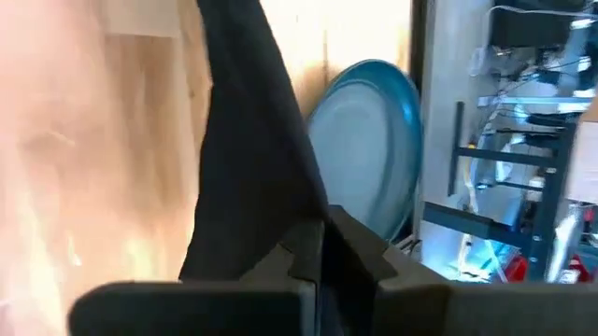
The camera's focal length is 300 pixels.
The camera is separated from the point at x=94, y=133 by 6 inches.
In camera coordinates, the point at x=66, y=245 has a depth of 6 inches.
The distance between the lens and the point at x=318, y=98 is 10 inches.
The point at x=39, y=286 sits 6 inches from the camera.
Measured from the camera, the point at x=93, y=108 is 6 inches away.
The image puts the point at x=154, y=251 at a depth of 8 inches.
